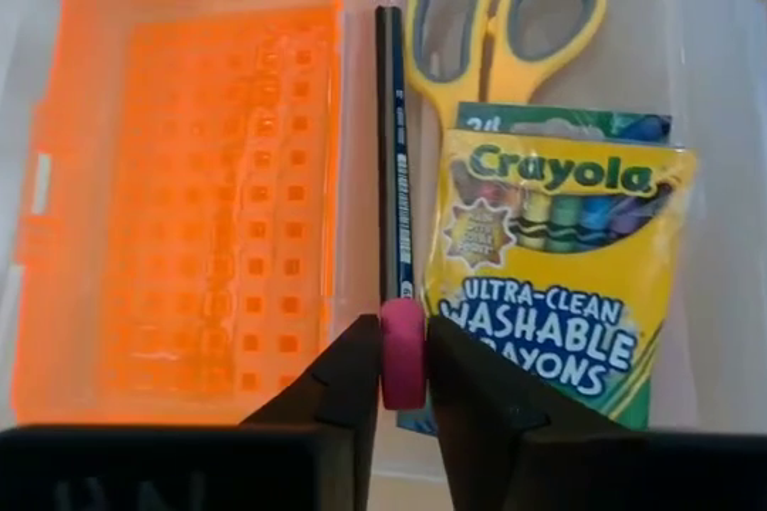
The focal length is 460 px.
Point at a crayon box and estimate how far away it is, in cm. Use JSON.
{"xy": [557, 270], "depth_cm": 13.4}
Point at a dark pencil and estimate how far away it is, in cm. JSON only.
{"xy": [389, 158], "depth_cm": 15.0}
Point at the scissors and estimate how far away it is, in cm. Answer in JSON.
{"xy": [507, 50], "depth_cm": 17.9}
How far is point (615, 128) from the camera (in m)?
0.16
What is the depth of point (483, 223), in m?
0.14
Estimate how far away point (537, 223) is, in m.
0.14
